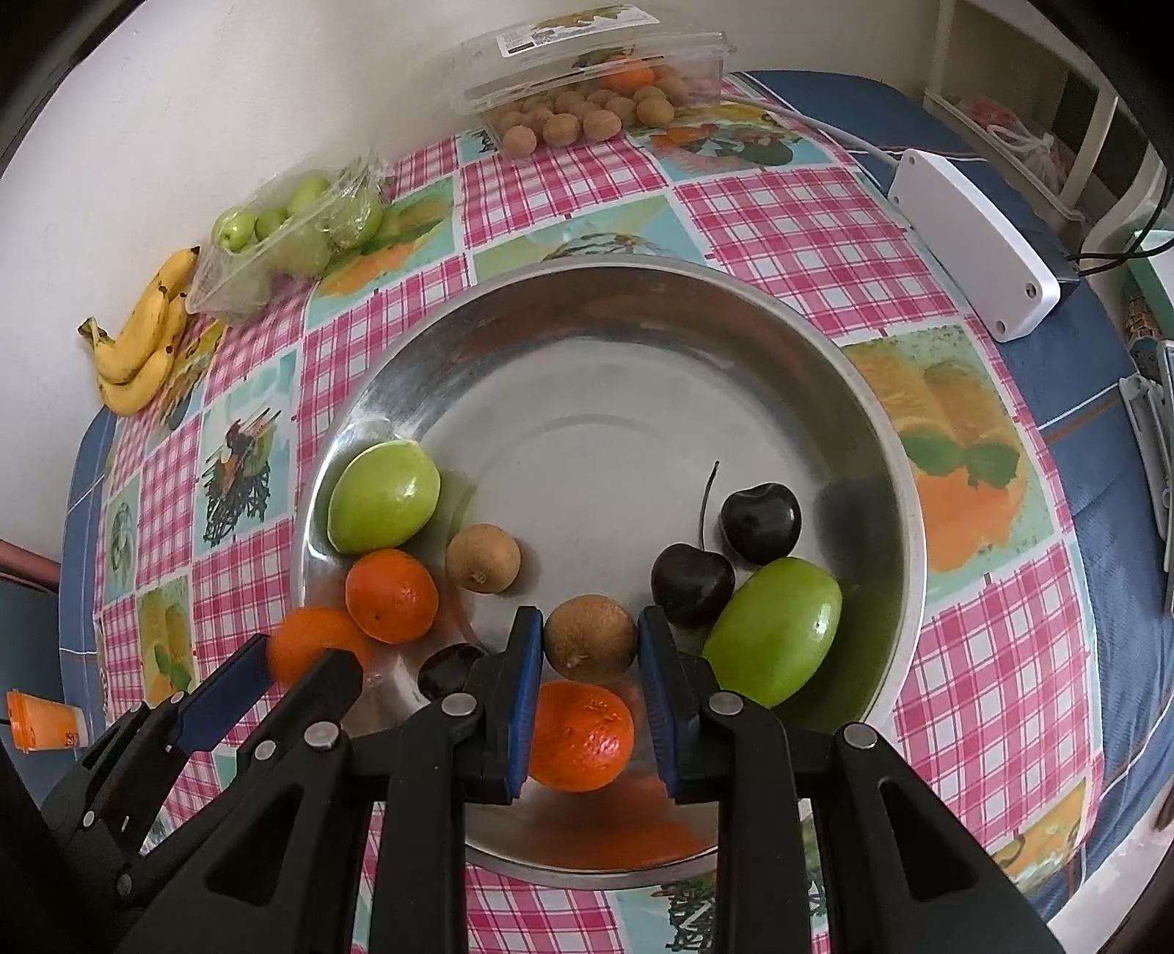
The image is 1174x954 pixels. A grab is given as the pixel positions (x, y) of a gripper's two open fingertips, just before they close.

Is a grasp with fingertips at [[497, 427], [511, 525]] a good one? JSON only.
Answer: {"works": false, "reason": "finger_hits_object"}

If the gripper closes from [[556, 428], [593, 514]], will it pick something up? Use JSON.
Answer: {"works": false, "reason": "misses"}

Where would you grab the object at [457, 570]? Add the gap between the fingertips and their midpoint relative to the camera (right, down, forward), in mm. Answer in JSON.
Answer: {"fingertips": [[478, 619], [511, 505]], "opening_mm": 47, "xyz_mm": [-35, 23, 173]}

